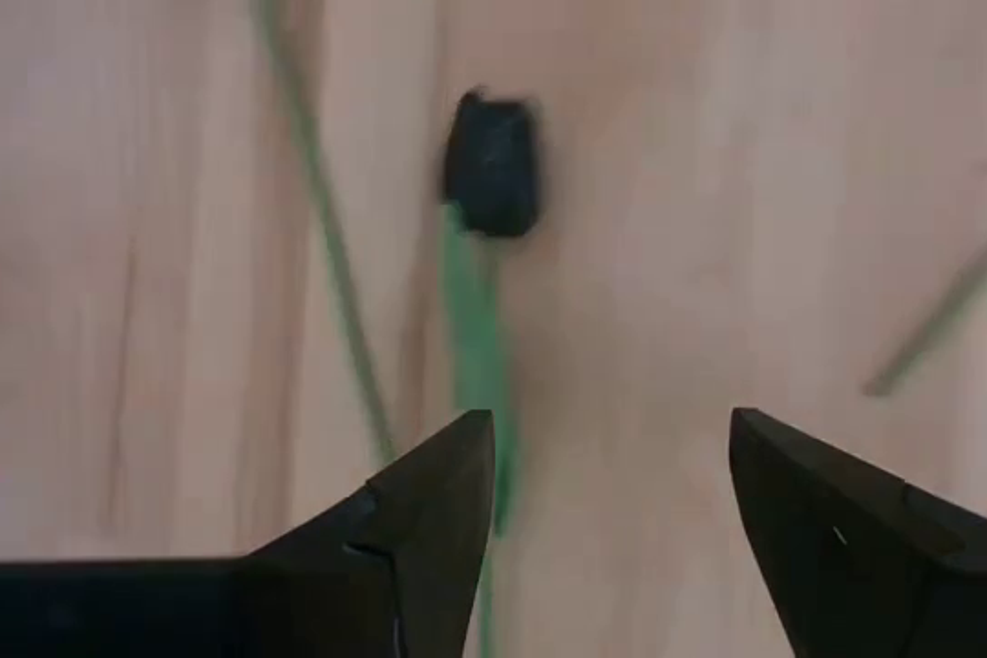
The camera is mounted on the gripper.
What vertical jog, in the end effector's frame, puts the fingertips in line with the dark maroon tulip seen at (494, 165)? Answer: up 0.041 m
Based on this wrist cam shot, is the dark maroon tulip seen at (494, 165) left of where the TCP is now? Answer: yep
how far forward along the approach axis is the dark maroon tulip seen at (494, 165) relative to the finger tips Answer: 0.088 m
